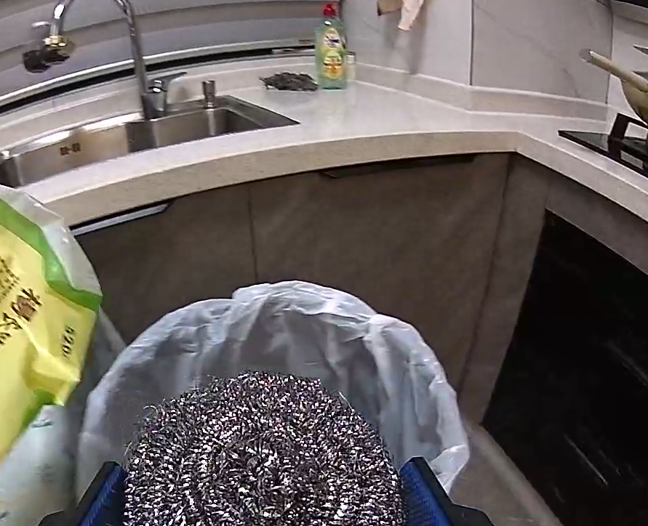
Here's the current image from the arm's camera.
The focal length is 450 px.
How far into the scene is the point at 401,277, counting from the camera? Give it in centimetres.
81.4cm
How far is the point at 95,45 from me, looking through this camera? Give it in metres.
0.906m
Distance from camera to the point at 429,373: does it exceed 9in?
Yep
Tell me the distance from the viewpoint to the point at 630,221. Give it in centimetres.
59.2cm
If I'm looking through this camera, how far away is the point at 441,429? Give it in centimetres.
26.7cm
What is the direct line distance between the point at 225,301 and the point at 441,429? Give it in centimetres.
19.9cm
